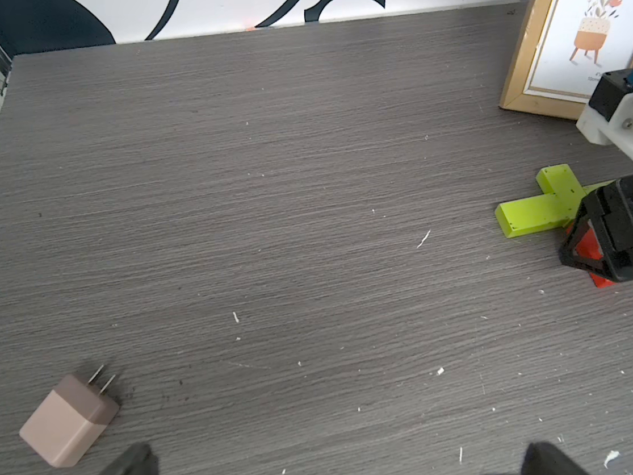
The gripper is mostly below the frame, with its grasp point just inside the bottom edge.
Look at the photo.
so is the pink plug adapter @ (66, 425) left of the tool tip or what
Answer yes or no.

yes

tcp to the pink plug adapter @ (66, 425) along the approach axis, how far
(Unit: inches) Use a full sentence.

Measured along the approach axis, the fingertips are short of the pink plug adapter @ (66, 425) by 5.0 inches.

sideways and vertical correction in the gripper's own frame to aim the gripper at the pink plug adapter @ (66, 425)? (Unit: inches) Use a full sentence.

To center the pink plug adapter @ (66, 425) on the tool axis, the gripper moves 7.4 inches left and 5.3 inches down.

